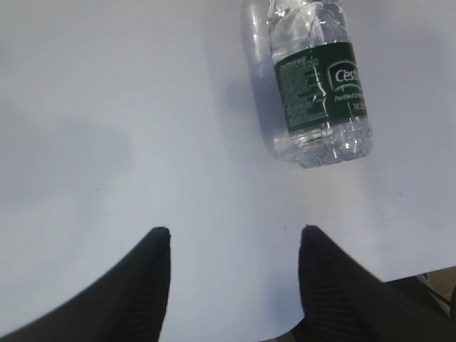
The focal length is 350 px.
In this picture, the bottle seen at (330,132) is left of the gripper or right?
right

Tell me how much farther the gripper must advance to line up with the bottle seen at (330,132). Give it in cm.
13.6

